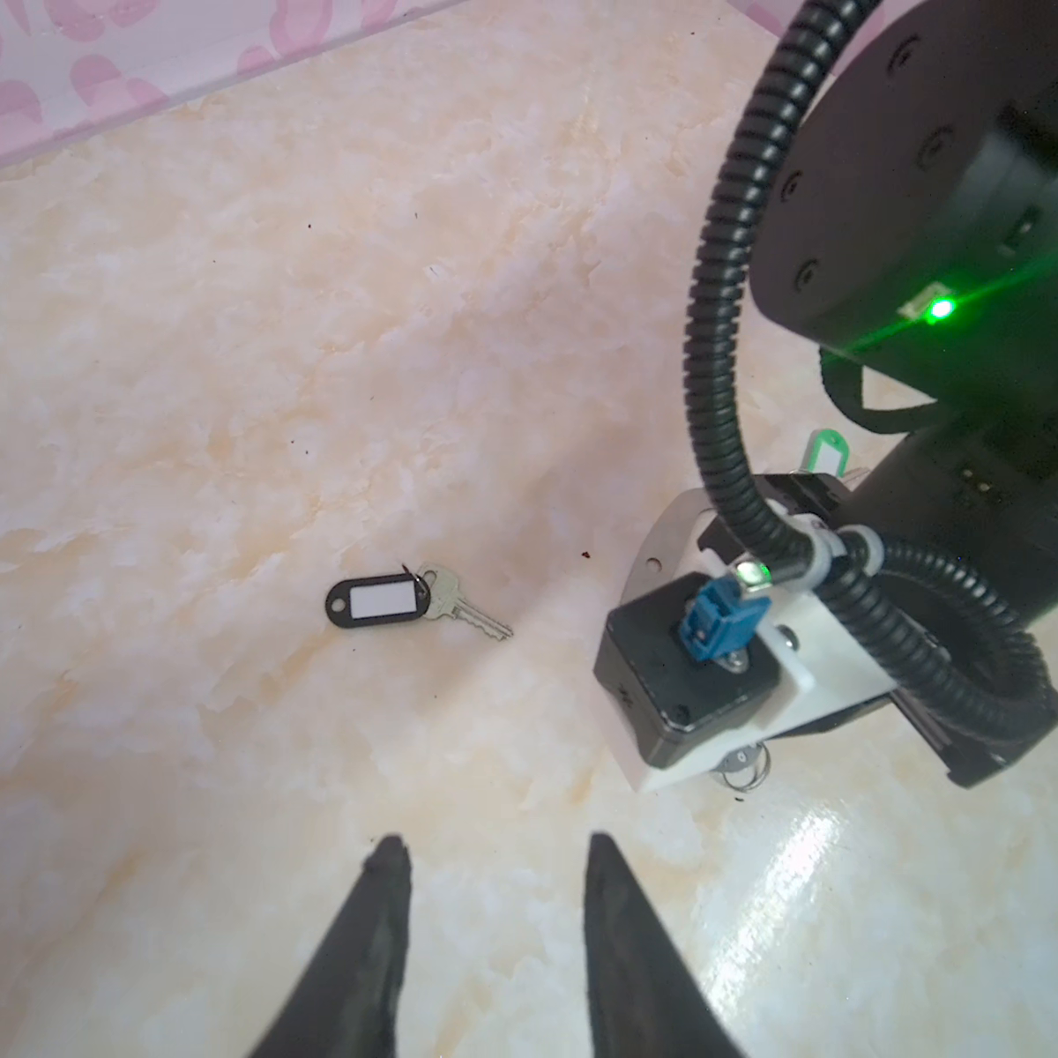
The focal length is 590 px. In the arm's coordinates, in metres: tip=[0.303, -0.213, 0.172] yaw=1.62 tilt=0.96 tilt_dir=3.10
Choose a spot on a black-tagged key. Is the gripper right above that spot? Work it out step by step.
Black-tagged key: at (402, 602)
Where the gripper would land: (432, 869)
Gap right in the picture ≈ -0.019 m
Gap up in the picture ≈ 0.103 m
Picture right, in the arm's axes = (cos(yaw), sin(yaw)) = (cos(1.62), sin(1.62)) = (-0.049, 0.999)
Picture up, in the arm's axes = (-sin(yaw), cos(yaw)) = (-0.999, -0.049)
Move = gap right × picture right + gap up × picture up = -0.019 × (-0.049, 0.999) + 0.103 × (-0.999, -0.049) = (-0.102, -0.024) m
New position = tip + move = (0.303, -0.213) + (-0.102, -0.024) = (0.201, -0.237) m
Length of the move = √((-0.102)² + (-0.024)²) = 0.105 m
Lined up (within 0.02 m)? 0.105 ≥ 0.02, so no
